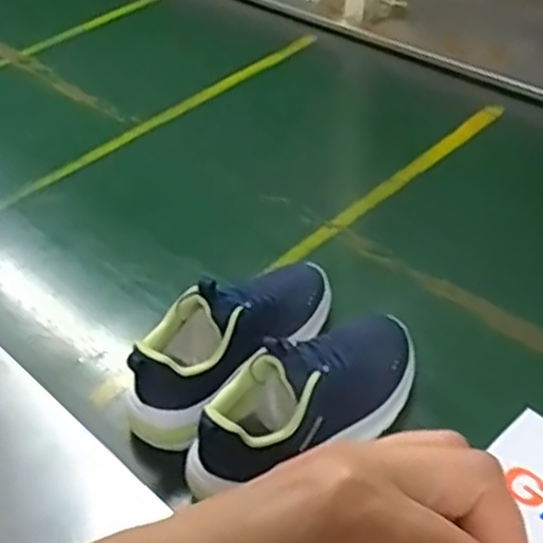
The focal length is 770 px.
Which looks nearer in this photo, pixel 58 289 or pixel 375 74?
pixel 58 289

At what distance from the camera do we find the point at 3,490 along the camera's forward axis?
0.673m

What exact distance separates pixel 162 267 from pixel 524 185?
54.2cm

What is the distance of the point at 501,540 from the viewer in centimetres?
25.3

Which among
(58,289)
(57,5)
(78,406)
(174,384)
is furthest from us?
(57,5)

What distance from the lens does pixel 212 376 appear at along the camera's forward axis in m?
0.657

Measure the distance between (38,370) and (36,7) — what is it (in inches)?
39.51

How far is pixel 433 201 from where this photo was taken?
1.112 metres

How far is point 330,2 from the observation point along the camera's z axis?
4.353ft

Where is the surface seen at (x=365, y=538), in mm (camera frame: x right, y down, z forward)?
(29, 82, 235)

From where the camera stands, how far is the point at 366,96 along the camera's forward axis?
136.3cm

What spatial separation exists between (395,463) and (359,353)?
1.459 feet

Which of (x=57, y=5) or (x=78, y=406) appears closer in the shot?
(x=78, y=406)

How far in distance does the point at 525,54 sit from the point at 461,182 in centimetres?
22.5

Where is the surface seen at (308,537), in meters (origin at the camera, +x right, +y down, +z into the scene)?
(0.011, 0.081, 0.235)

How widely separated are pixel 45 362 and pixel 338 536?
0.581 meters

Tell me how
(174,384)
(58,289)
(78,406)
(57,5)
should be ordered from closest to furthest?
(174,384)
(78,406)
(58,289)
(57,5)

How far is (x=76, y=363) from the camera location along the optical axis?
29.91 inches

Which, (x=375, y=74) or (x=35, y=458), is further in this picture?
(x=375, y=74)

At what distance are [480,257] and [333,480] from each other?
94.5cm

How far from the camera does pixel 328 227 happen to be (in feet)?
2.974

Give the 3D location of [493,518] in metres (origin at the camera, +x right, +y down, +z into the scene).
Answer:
(0.073, 0.081, 0.254)

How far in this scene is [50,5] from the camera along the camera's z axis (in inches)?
59.55
